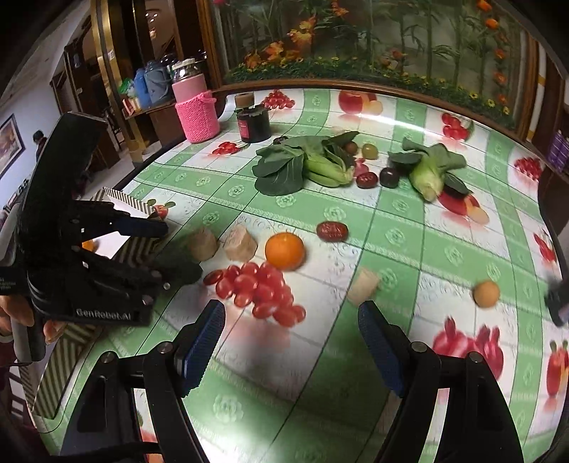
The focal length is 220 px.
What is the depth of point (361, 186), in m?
0.25
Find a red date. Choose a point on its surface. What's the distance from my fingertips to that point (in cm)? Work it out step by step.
Where the fingertips would meet: pixel (292, 305), depth ≈ 12.9 cm
Red date: pixel (333, 232), depth ≈ 19.1 cm
Forward = object depth - fingertip depth = 19.1 - 12.9 = 6.2 cm
Right of the fingertips ≈ 3.7 cm
Down from the fingertips ≈ -4.8 cm
Distance = √(forward² + right² + down²) = √(6.2² + 3.7² + (-4.8)²) = 8.7 cm
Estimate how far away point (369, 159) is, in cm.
29.4
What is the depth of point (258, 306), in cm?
16.8
